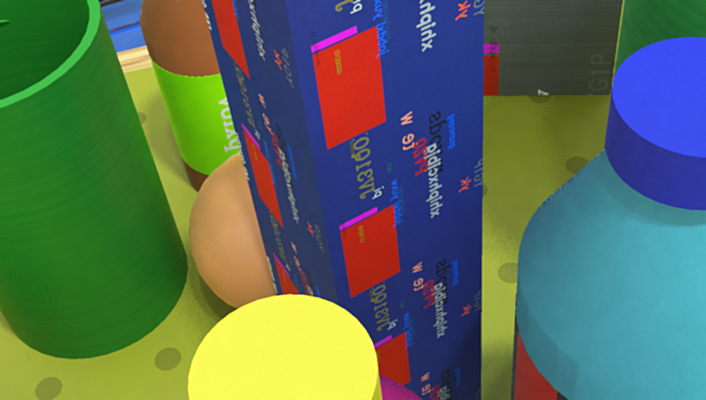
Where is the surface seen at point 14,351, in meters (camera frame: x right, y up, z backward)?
(-0.116, -0.052, -0.347)

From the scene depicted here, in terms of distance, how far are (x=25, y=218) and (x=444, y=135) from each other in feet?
0.44

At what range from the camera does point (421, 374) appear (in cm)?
28.0

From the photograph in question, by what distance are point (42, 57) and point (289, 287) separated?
116 mm

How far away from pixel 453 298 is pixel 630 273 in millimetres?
82

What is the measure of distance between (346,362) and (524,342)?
0.228ft

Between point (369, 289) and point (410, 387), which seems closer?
point (369, 289)

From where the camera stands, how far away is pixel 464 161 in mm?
227

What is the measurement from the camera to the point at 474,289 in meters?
0.27

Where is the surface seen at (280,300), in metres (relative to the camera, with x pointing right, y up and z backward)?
(-0.012, -0.017, -0.168)

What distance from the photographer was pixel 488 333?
334 mm

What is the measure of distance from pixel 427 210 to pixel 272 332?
0.250 feet

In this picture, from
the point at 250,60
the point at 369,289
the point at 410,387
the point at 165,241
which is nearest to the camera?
the point at 250,60

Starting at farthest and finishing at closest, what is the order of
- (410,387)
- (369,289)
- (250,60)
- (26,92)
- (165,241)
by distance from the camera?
(165,241) > (410,387) > (26,92) > (369,289) > (250,60)

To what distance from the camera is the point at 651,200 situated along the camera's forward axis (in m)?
0.18

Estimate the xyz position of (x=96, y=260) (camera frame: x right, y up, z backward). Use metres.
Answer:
(-0.079, -0.019, -0.310)

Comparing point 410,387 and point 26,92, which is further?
point 410,387

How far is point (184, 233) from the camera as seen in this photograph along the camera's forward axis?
37.5 centimetres

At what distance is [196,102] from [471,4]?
16.7 cm

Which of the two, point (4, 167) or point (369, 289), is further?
point (4, 167)

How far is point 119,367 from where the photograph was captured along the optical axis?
0.34m

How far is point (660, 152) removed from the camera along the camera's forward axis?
16.7 cm

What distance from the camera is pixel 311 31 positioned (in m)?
0.18
